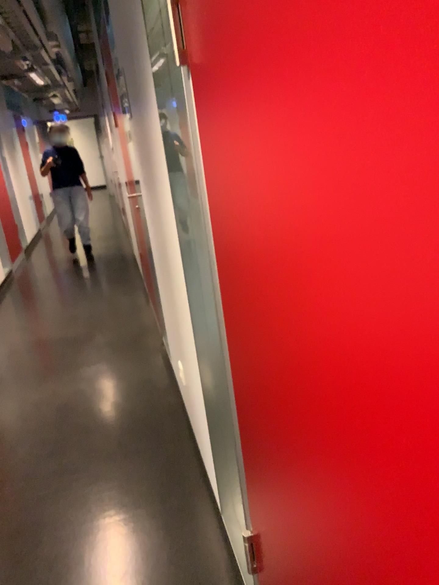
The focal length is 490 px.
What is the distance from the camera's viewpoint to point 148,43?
1.32m

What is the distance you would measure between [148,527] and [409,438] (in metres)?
1.75

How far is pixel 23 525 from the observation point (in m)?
1.96

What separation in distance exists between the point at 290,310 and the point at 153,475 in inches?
70.6

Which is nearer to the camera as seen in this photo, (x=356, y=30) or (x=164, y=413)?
(x=356, y=30)

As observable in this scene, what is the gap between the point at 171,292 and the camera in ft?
7.00

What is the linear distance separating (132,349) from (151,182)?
2.01 metres

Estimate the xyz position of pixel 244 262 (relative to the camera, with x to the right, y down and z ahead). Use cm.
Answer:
(4, -3, 73)

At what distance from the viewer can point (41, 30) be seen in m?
3.49

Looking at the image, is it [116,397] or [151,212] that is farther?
[116,397]

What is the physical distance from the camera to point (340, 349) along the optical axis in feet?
1.49

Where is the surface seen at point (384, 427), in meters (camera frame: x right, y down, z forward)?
(0.13, 0.11, 0.40)

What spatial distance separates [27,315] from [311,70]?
444 cm

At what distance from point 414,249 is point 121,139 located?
3.91m

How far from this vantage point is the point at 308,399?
574 millimetres

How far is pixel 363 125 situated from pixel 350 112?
0.07 feet

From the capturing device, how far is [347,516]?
52cm

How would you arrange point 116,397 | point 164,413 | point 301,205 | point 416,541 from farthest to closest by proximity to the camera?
point 116,397 > point 164,413 > point 301,205 > point 416,541

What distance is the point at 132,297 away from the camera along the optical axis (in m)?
4.74

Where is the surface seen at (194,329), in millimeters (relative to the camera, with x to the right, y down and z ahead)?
(-79, 141, 1609)

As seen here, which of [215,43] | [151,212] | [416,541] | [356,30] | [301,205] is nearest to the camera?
[356,30]

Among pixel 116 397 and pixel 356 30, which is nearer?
pixel 356 30

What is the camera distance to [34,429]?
8.63ft
